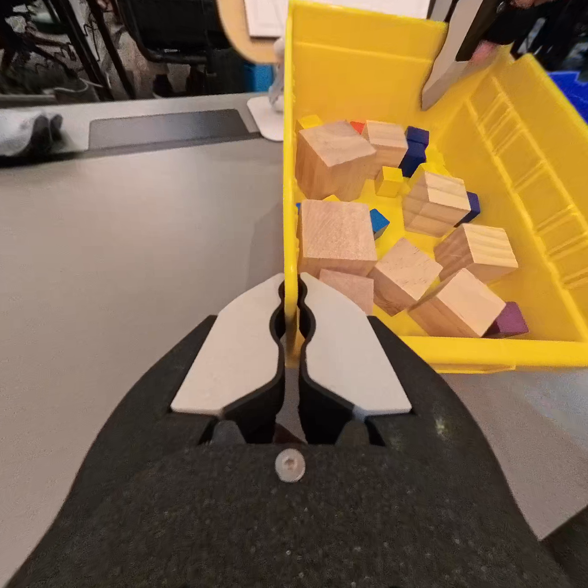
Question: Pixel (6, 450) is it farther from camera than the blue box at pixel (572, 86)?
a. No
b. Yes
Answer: a. No

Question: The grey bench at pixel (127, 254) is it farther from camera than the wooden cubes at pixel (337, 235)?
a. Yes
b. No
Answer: a. Yes

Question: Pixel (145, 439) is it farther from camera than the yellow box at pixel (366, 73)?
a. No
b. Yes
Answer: a. No

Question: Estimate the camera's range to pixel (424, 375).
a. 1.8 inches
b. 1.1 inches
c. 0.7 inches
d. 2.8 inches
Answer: d. 2.8 inches

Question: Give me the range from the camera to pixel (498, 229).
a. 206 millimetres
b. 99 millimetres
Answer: a. 206 millimetres

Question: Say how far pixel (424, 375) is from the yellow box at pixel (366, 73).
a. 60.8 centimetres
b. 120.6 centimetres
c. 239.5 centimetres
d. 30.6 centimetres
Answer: d. 30.6 centimetres

